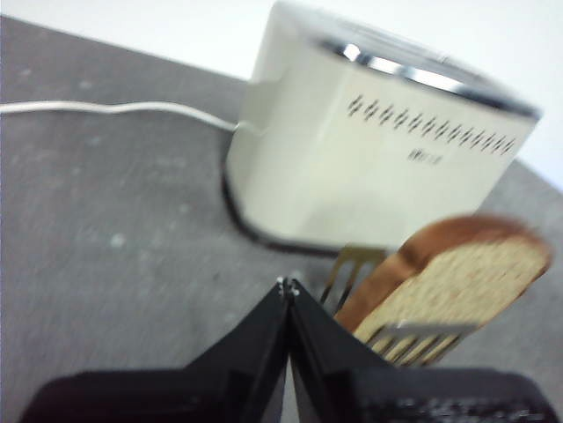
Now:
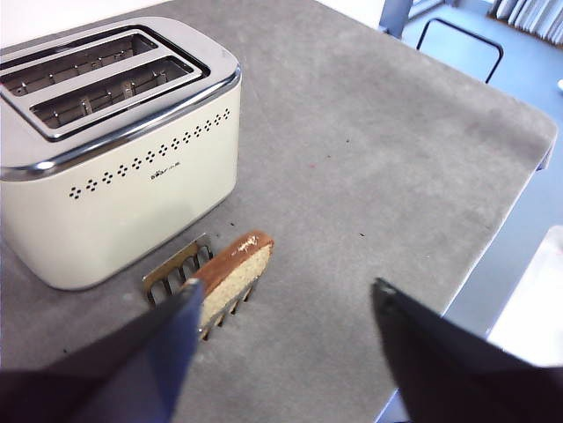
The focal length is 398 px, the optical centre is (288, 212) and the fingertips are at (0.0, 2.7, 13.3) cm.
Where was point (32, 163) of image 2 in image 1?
[347, 41]
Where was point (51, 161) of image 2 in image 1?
[359, 51]
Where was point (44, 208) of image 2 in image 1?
[320, 104]
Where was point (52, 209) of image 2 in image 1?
[323, 111]
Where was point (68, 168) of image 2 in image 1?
[368, 75]
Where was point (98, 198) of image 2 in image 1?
[362, 132]
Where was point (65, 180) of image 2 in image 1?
[359, 84]
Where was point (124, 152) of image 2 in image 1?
[418, 97]
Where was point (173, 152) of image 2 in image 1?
[446, 142]
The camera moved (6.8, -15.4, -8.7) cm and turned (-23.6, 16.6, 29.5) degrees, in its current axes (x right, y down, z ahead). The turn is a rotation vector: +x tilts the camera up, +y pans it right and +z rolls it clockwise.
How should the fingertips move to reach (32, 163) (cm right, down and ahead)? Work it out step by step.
Same point in image 1: (347, 41)
Lens distortion: small
Corrected for the turn = (347, 41) rotated by (23.6, -16.6, -29.5) degrees = (52, -194)
Parallax in y = -194 − 163 = -357 px
Pixels from centre = -194 − 212 = -406 px
Depth = (focal length × move down − pixels from centre × move ahead) ÷ parallax = (398 × (-15.4) − (-406) × (-8.7)) ÷ (-357) = (-6129.2 − 3532.2) ÷ (-357) = -9661.4 ÷ (-357) = 27.1 cm
Right of the camera ≈ -17.2 cm
Down from the camera ≈ -3.3 cm
Offset = (right, down, depth) − fingertips = (-17.2, -3.3, 27.1) − (0.0, 2.7, 13.3) = (-17.2, -6.0, 13.8) cm
Would closing now pinch that exact spot? no
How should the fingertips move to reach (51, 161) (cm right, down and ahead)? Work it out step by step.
Same point in image 1: (359, 51)
Lens distortion: small
Corrected for the turn = (359, 51) rotated by (23.6, -16.6, -29.5) degrees = (77, -183)
Parallax in y = -183 − 161 = -344 px
Pixels from centre = -183 − 212 = -395 px
Depth = (focal length × move down − pixels from centre × move ahead) ÷ parallax = (398 × (-15.4) − (-395) × (-8.7)) ÷ (-344) = (-6129.2 − 3436.5) ÷ (-344) = -9565.7 ÷ (-344) = 27.8 cm
Right of the camera ≈ -16.4 cm
Down from the camera ≈ -3.5 cm
Offset = (right, down, depth) − fingertips = (-16.4, -3.5, 27.8) − (0.0, 2.7, 13.3) = (-16.4, -6.2, 14.5) cm
Would closing now pinch that exact spot? no
